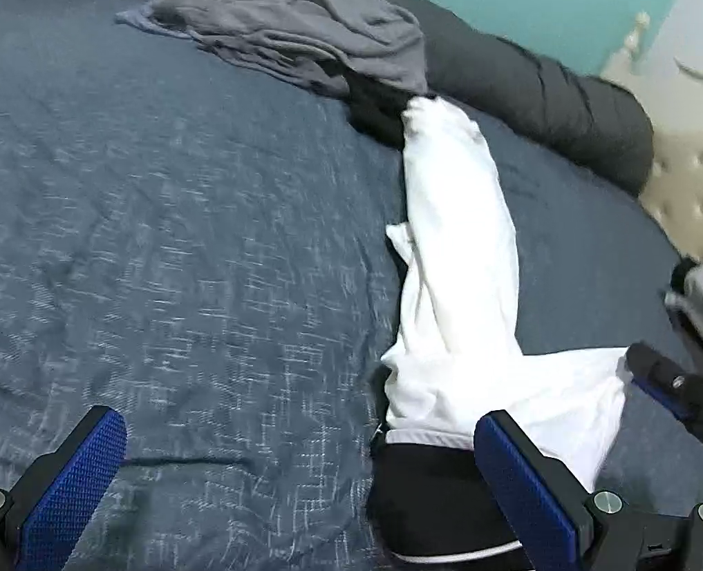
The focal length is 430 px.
estimated 3D distance, the surface at [296, 128] to the surface at [168, 240]: 21.7cm
estimated 3D distance, the surface at [399, 331] to the surface at [652, 304]: 51.2cm
estimated 3D distance, the surface at [417, 567] to the surface at [621, 197]: 99.0cm
the surface at [296, 128] vs the surface at [621, 197] farther: The surface at [621, 197]
the surface at [399, 331] range from camera: 25.6cm
